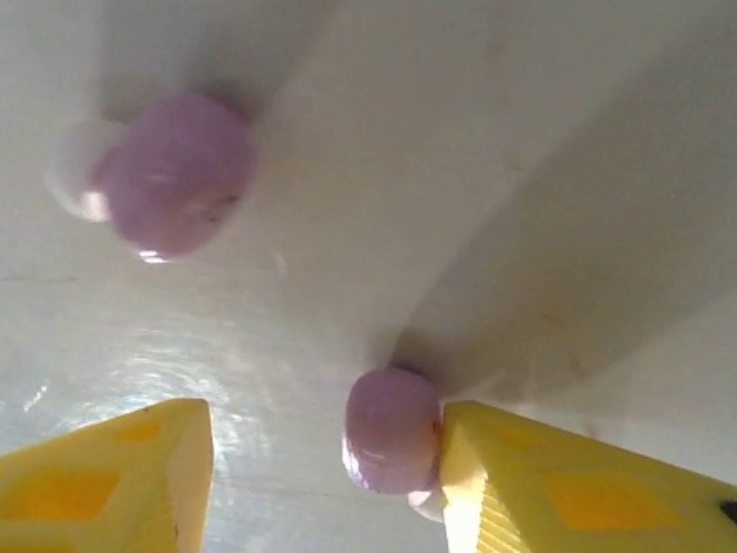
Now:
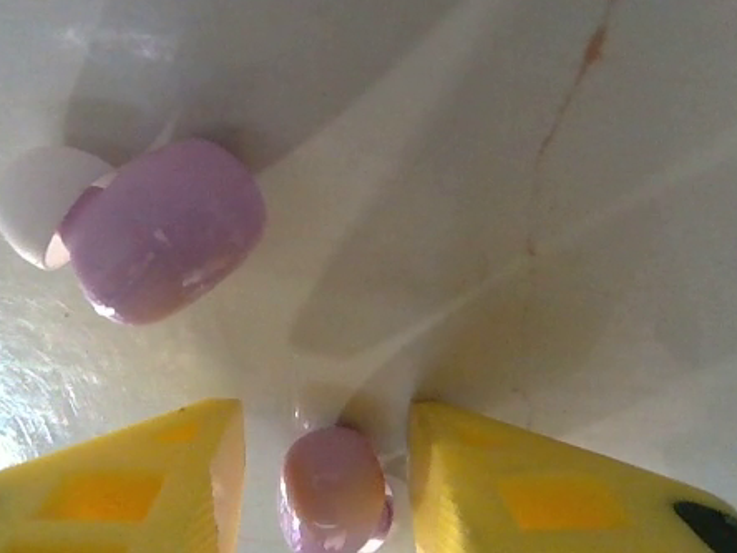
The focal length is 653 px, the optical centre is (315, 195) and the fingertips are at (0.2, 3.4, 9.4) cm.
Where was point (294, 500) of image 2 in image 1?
[355, 443]
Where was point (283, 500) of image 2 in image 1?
[345, 443]
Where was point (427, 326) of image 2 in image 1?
[448, 257]
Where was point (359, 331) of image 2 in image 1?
[387, 265]
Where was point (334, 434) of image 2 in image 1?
[387, 371]
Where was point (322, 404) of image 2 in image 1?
[377, 344]
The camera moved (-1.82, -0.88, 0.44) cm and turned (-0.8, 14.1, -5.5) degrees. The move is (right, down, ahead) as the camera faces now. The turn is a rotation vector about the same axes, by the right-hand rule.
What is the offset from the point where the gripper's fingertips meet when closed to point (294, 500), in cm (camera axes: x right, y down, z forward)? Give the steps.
Match in image 1: (355, 443)
Lens distortion: small
With the camera's turn undone = (355, 443) rotated by (0.8, -14.1, 5.5) degrees = (169, 432)
Parallax in x = 169 - 294 = -125 px
Pixels from centre = 169 - 315 = -146 px
Depth = (focal length · move right - pixels from centre · move ahead) / parallax = (653 · (-1.82) - (-146) · 0.44) / (-125) = (-1188.46 - (-64.24)) / (-125) = -1124.22 / (-125) = 9.0 cm
Right of the camera = (x - centre x) · depth / focal length = (294 - 315) · 9.0 / 653 = -0.3 cm
Down from the camera = (y - centre y) · depth / focal length = (500 - 195) · 9.0 / 653 = 4.2 cm
Offset = (right, down, depth) - fingertips = (-0.3, 4.2, 9.0) - (0.2, 3.4, 9.4) = (-0.5, 0.8, -0.4) cm
Between the fingers? yes
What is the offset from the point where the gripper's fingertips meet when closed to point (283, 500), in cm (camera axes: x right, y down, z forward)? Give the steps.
Match in image 1: (345, 443)
Lens distortion: small
With the camera's turn undone = (345, 443) rotated by (0.8, -14.1, 5.5) degrees = (159, 432)
Parallax in x = 159 - 283 = -124 px
Pixels from centre = 159 - 315 = -156 px
Depth = (focal length · move right - pixels from centre · move ahead) / parallax = (653 · (-1.82) - (-156) · 0.44) / (-124) = (-1188.46 - (-68.64)) / (-124) = -1119.82 / (-124) = 9.0 cm
Right of the camera = (x - centre x) · depth / focal length = (283 - 315) · 9.0 / 653 = -0.4 cm
Down from the camera = (y - centre y) · depth / focal length = (500 - 195) · 9.0 / 653 = 4.2 cm
Offset = (right, down, depth) - fingertips = (-0.4, 4.2, 9.0) - (0.2, 3.4, 9.4) = (-0.6, 0.8, -0.4) cm
Between the fingers? yes
